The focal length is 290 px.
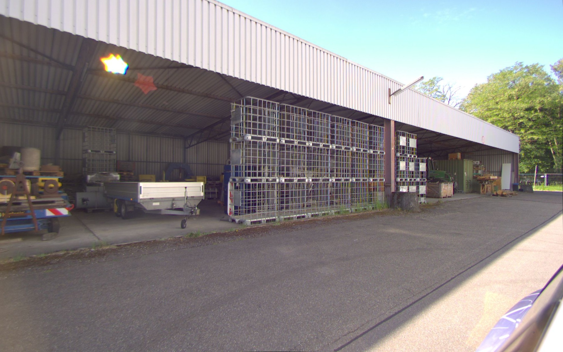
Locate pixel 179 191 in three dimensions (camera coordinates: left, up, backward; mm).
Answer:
(2798, -527, -8268)

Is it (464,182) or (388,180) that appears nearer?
(388,180)

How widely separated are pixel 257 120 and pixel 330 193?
3750mm

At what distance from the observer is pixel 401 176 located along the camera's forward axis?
47.1ft

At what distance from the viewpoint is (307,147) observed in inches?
378

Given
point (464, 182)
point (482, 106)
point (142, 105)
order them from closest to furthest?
point (142, 105)
point (464, 182)
point (482, 106)

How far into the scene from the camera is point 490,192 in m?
24.3

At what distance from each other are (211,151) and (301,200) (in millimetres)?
14814

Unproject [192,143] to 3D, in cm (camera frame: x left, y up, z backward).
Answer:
(643, 210, -2201)

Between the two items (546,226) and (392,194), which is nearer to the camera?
(546,226)

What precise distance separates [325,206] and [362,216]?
1.33 meters

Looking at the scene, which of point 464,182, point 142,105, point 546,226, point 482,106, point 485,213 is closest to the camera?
point 546,226

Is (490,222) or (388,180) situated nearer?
(490,222)

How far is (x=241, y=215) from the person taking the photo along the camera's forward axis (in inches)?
346

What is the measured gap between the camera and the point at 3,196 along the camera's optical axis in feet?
18.7

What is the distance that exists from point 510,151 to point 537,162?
36.6 feet

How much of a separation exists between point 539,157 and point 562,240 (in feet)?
135

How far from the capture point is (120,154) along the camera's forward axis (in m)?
18.8

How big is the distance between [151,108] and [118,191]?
7.32 metres

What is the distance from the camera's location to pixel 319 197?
32.3 feet

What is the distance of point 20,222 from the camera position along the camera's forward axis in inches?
228

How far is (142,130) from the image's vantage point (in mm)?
19554

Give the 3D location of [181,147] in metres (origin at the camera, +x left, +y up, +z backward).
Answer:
(7.12, 1.81, -21.46)
